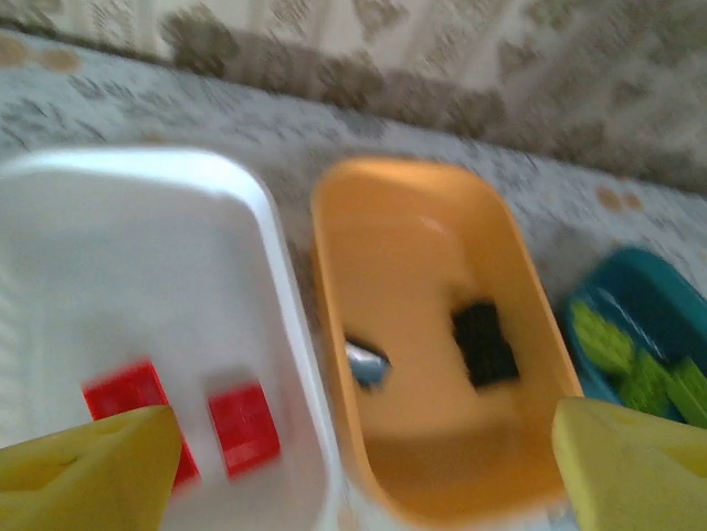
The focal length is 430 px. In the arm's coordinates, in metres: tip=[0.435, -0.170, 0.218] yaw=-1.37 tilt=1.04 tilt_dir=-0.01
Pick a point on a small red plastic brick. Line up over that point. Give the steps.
Small red plastic brick: pixel (241, 417)
Spot straight below the gripper: (252, 489)
Error right in the picture ≈ -0.012 m
Error up in the picture ≈ 0.035 m
Picture right, in the arm's axes = (cos(yaw), sin(yaw)) = (cos(-1.37), sin(-1.37)) = (0.199, -0.980)
Picture up, in the arm's axes = (-sin(yaw), cos(yaw)) = (0.980, 0.199)
Move = error right * picture right + error up * picture up = -0.012 * (0.199, -0.980) + 0.035 * (0.980, 0.199) = (0.032, 0.019) m
New position = tip + move = (0.435, -0.170) + (0.032, 0.019) = (0.467, -0.151) m
Length of the move = sqrt(0.032^2 + 0.019^2) = 0.037 m
Lined up to begin with (within 0.02 m)? 0.037 >= 0.02, so no
